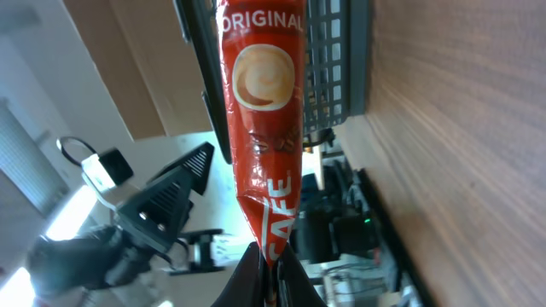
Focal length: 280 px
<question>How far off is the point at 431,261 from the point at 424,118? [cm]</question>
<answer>17.7</answer>
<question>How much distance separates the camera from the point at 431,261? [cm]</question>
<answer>33.6</answer>
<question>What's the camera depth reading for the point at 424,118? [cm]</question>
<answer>30.2</answer>
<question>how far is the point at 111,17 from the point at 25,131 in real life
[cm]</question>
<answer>164.7</answer>
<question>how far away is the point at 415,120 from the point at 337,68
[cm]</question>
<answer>18.2</answer>
